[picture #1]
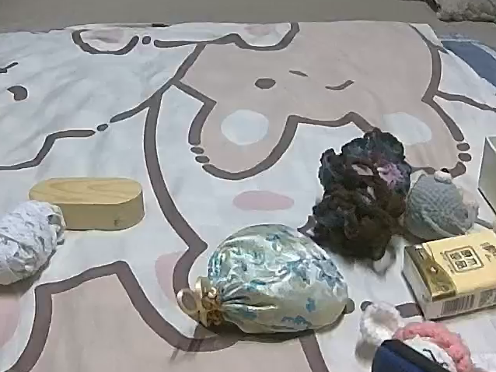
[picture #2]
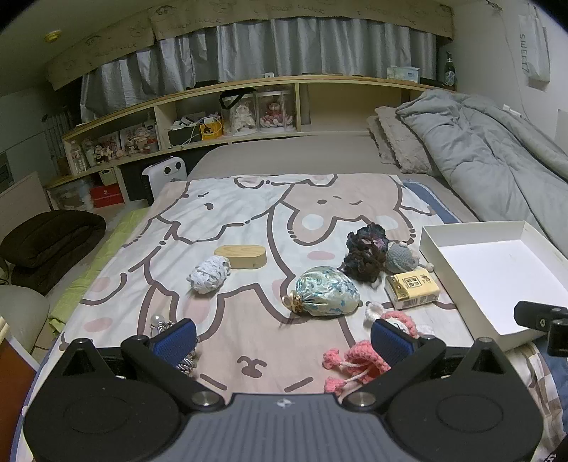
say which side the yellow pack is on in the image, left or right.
right
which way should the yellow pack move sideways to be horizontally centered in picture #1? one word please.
left
